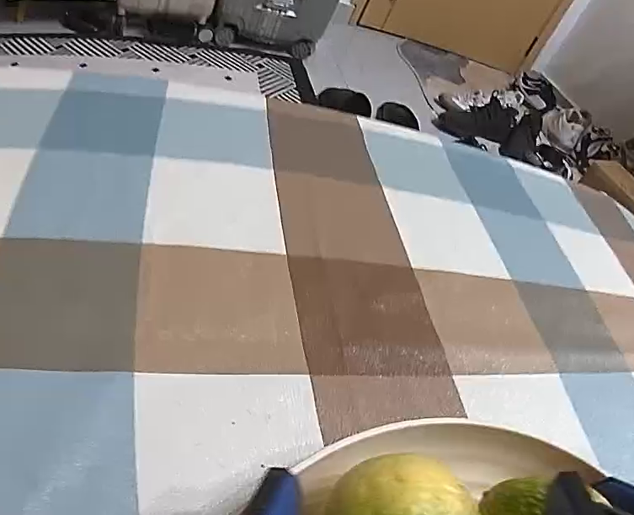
Input: Depth estimate for pixel (x=418, y=34), please. Measure in centimetres. Return JSON.
Output: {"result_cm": 266.0}
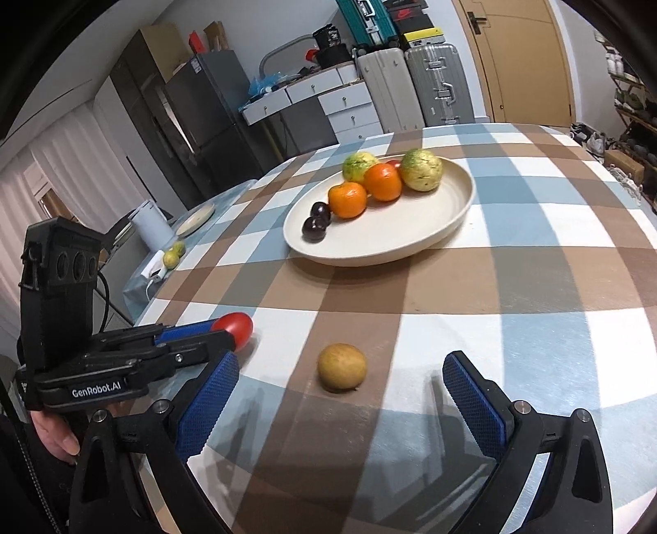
Input: Depth estimate for pixel (x=315, y=271), please. Measure in centimetres. Return JSON.
Output: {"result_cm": 23.5}
